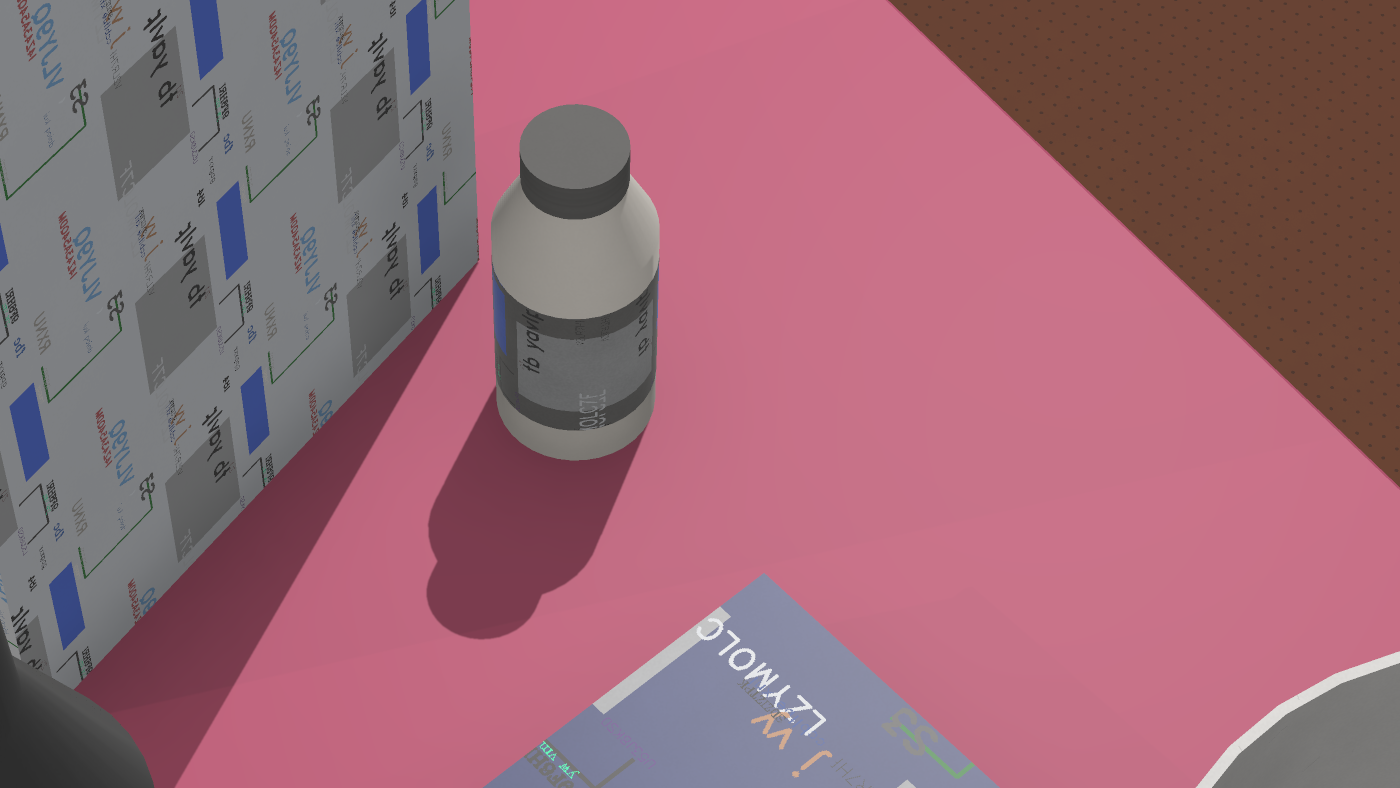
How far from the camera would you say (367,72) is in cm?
95.6

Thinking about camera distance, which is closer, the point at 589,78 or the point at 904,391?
the point at 904,391

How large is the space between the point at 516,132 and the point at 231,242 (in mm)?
192

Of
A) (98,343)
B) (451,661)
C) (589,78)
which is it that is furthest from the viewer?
(589,78)

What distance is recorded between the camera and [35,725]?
0.714 meters

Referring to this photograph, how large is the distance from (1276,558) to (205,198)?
32.8 centimetres

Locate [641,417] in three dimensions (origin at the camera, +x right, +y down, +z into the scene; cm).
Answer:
(-1.7, 0.7, 103.9)

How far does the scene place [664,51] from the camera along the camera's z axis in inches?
44.63

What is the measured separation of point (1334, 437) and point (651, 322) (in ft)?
0.682

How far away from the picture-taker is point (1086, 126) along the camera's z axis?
2156 millimetres

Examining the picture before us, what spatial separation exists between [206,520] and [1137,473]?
0.886 feet

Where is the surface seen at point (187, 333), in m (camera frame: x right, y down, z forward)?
(-0.136, -0.016, 0.941)

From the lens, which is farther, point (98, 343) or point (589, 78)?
point (589, 78)

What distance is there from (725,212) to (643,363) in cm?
9.4

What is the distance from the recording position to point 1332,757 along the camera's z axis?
0.894 m

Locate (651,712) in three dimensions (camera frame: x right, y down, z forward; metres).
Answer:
(-0.013, 0.085, 0.954)

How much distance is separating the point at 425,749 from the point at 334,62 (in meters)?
0.191

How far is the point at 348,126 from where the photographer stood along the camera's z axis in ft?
3.156

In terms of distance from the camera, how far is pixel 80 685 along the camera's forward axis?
38.93 inches

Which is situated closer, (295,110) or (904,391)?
(295,110)

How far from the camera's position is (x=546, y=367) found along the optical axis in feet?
3.294

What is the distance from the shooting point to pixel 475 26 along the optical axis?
3.733 ft

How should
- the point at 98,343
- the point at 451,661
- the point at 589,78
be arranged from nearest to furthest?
the point at 98,343
the point at 451,661
the point at 589,78
